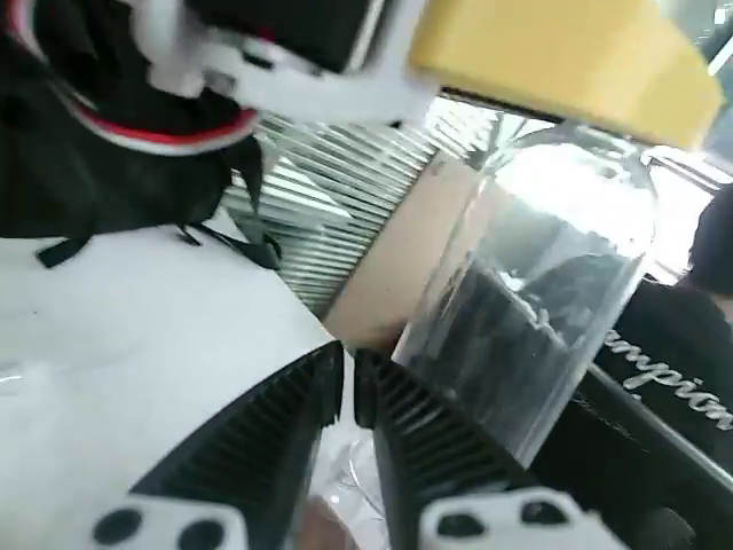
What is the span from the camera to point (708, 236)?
0.792m

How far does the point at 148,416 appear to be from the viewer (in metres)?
0.394

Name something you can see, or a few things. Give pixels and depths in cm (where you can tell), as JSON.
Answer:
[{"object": "held bottle", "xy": [538, 276]}, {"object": "box wall", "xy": [401, 264], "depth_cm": 133.6}]

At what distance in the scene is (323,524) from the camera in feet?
0.977

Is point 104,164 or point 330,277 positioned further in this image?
point 330,277

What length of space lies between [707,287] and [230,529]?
89.2 centimetres

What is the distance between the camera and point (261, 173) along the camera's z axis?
2.355 ft

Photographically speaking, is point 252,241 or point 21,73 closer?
point 21,73

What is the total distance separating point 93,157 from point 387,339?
1.106 meters

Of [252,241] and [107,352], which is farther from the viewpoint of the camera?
[252,241]

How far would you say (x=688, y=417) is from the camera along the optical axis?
75.8 centimetres

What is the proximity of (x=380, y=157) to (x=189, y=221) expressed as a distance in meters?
0.507

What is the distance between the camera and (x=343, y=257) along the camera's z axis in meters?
1.210

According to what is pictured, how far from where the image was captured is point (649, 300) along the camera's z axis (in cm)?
82.6

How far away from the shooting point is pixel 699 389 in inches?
29.89

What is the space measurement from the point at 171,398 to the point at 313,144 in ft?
2.097

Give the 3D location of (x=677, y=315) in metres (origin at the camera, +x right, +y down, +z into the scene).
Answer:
(0.460, 0.062, 0.798)

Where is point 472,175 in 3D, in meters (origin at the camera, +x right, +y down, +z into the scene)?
(0.231, -0.245, 1.271)
